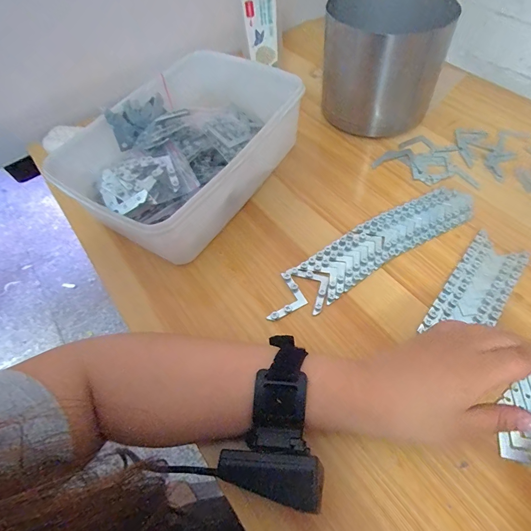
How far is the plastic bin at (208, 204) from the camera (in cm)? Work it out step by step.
Endpoints: (255, 61), (105, 225)
Real size ≈ 25.9 cm
Apparent size = √((255 - 105)² + (225 - 61)²) = 222 px
Focal length ≈ 330 px
Distance = focal length × real size / apparent size = 330 × 25.9 / 222 = 38.5 cm
